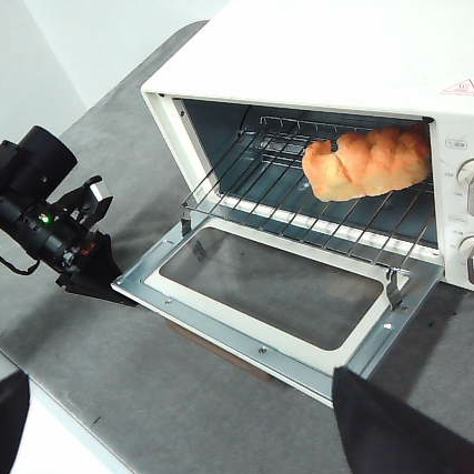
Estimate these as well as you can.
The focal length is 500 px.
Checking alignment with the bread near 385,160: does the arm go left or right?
right
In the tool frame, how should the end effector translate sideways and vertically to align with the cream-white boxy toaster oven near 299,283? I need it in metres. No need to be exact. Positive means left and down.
[-0.13, 0.14]
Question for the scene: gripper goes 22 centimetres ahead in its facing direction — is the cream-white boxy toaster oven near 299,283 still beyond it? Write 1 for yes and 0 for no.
1
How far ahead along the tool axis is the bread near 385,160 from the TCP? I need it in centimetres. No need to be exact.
32
